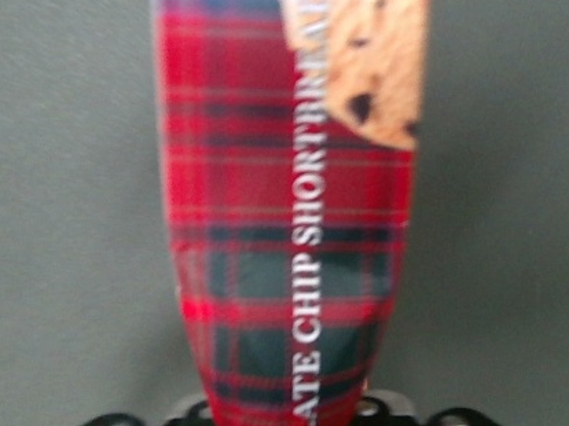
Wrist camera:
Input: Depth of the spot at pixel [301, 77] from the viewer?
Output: ~7.6 centimetres.
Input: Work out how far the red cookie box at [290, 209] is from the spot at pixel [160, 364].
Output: ~13.1 centimetres.
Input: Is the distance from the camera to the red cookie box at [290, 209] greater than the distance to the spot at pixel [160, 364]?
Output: Nope.
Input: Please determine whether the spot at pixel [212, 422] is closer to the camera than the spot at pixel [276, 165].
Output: Nope.
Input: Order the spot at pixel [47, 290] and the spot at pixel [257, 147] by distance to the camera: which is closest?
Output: The spot at pixel [257, 147].
